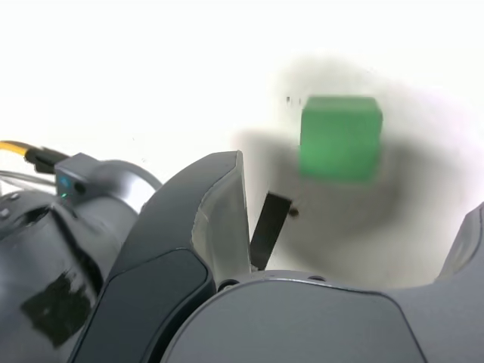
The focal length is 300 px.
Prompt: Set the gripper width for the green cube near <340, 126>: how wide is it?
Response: about 4.6cm

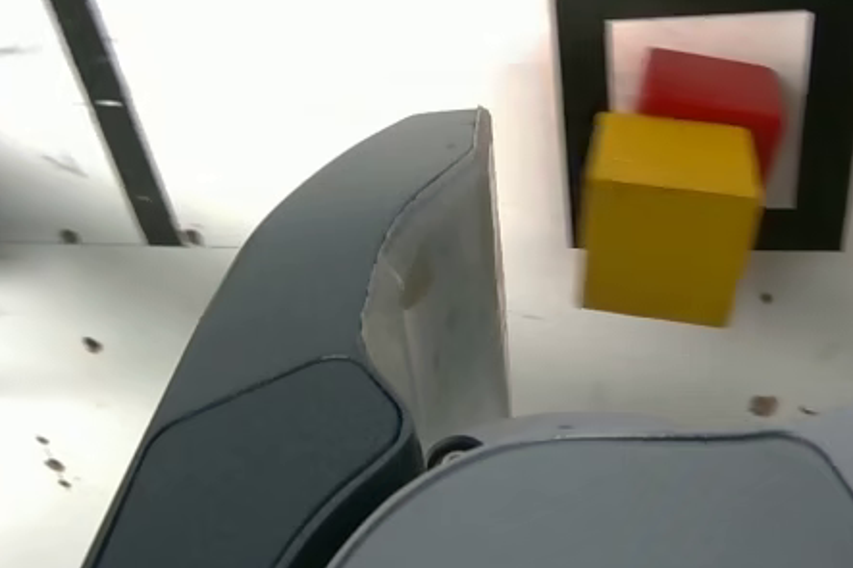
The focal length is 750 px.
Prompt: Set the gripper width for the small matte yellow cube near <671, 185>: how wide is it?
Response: about 4.1cm

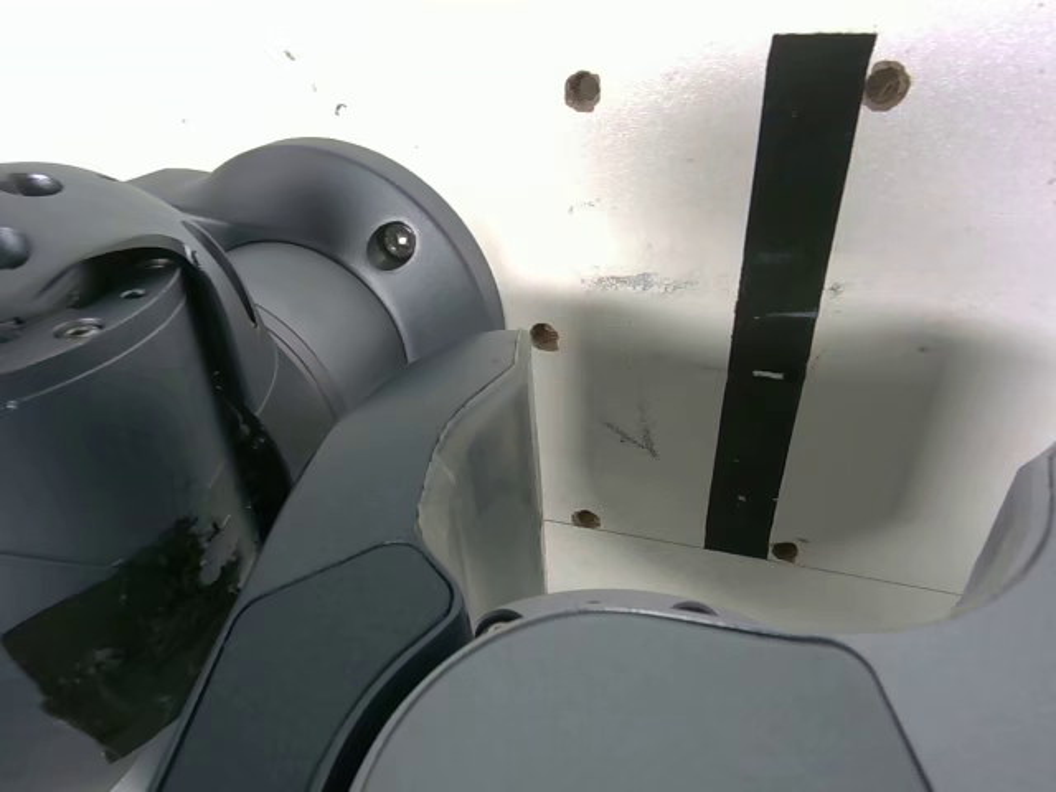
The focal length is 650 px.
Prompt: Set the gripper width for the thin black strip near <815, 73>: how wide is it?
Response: about 1.9cm

